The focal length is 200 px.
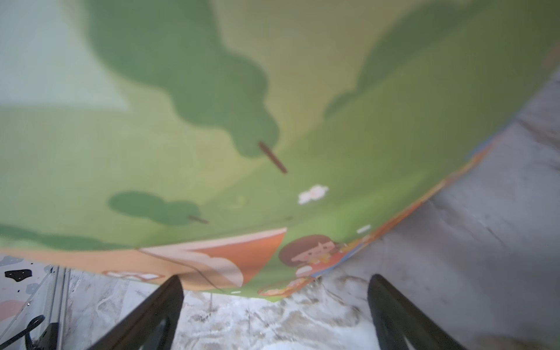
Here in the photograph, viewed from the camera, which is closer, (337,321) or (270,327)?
(337,321)

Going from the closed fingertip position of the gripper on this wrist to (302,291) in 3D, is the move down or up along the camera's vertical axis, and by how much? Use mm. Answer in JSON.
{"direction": "down", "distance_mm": 43}

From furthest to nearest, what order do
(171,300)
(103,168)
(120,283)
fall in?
(120,283) → (171,300) → (103,168)

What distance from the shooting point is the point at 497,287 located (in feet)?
0.37

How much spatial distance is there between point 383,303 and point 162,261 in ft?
0.30

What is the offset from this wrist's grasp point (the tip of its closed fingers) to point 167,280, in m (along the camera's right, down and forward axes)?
(-0.048, -0.005, -0.007)

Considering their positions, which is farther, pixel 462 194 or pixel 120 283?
pixel 120 283

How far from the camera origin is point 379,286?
8.4 centimetres

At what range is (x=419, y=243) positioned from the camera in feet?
0.46

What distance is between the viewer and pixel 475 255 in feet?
0.41

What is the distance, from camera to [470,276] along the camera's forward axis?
121 millimetres

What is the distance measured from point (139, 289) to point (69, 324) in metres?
0.19

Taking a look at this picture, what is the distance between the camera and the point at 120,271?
0.08 meters

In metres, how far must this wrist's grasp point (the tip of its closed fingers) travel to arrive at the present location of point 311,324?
0.09

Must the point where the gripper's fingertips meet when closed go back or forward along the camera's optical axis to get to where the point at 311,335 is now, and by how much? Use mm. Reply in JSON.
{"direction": "forward", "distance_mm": 55}

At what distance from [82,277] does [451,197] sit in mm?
596

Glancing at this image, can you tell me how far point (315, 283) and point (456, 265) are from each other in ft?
0.32

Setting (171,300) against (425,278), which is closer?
(171,300)

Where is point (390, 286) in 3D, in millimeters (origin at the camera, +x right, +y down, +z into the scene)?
(48, 44, 82)

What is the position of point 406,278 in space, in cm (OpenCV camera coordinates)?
(9.1, 6.9, 13.6)

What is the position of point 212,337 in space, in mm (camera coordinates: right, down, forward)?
(-61, 149, 191)

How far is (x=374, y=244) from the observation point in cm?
15.5

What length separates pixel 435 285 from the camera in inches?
5.01

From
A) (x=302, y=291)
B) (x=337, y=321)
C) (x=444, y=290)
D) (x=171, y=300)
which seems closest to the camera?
(x=171, y=300)

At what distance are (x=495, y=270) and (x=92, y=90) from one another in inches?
7.80

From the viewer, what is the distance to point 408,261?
0.458 ft

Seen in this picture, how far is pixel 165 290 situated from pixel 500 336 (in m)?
0.17
